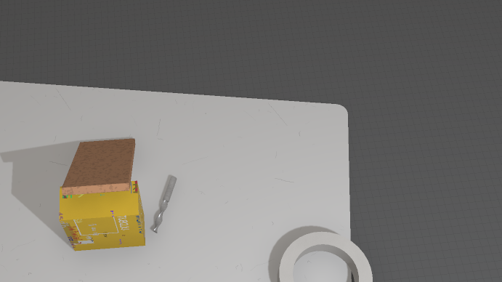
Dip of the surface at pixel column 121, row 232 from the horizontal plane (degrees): 90
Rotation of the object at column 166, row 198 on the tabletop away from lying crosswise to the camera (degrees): 75
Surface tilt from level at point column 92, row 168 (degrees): 45
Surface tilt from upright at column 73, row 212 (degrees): 90
